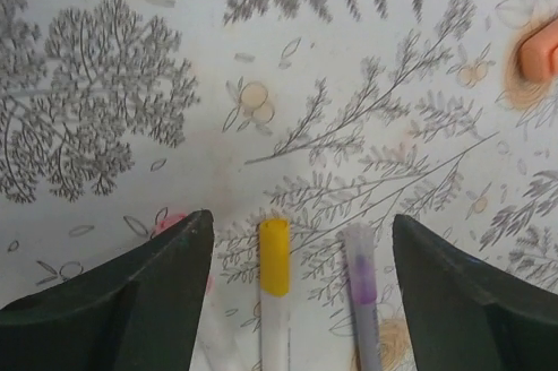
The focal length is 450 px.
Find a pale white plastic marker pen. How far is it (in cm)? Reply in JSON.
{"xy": [215, 335], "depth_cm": 18.4}
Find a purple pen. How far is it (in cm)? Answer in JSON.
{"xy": [358, 234], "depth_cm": 19.9}
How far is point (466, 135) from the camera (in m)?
0.220
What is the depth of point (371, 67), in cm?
18.0
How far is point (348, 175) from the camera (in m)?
0.192
